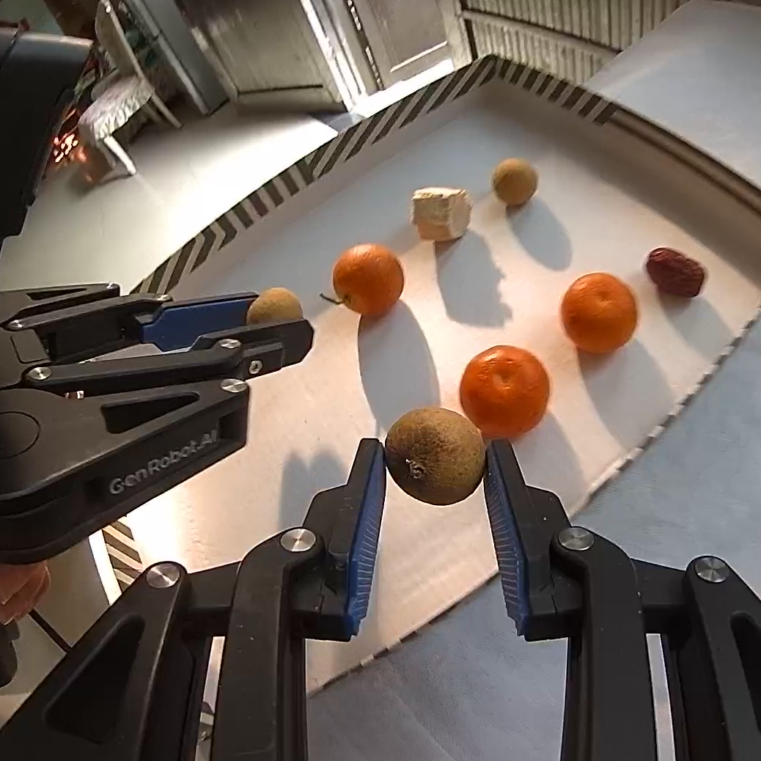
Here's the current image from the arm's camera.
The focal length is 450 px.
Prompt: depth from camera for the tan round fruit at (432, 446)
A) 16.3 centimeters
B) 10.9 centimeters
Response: B

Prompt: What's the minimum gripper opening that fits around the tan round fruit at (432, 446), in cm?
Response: 2.6 centimeters

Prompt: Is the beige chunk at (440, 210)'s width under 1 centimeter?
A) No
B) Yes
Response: A

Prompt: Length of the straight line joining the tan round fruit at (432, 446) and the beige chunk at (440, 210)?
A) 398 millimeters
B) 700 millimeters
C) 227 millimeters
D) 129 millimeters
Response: D

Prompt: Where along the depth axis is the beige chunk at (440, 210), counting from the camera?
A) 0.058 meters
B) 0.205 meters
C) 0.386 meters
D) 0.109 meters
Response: B

